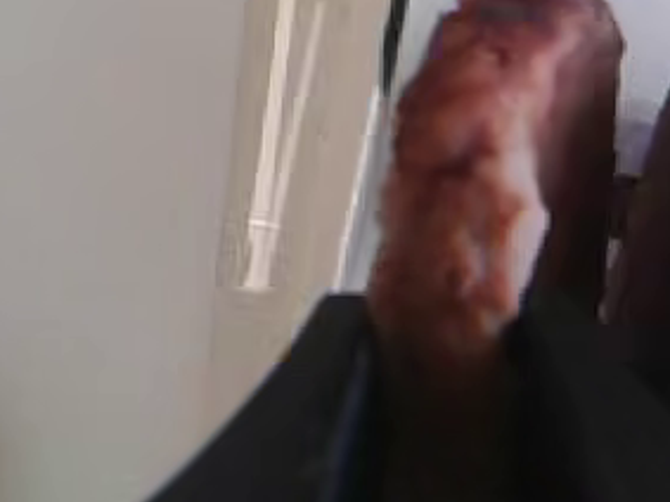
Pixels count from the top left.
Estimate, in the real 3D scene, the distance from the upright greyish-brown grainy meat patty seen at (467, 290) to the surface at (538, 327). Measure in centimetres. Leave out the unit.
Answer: 0.8
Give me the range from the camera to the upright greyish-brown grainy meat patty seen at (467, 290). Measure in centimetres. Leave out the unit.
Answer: 10.8
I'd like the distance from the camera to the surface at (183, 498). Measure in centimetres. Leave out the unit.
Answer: 8.3
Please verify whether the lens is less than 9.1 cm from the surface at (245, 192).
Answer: No.
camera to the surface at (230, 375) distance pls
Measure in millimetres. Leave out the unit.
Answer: 228
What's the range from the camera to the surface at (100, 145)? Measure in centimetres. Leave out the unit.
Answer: 21.0
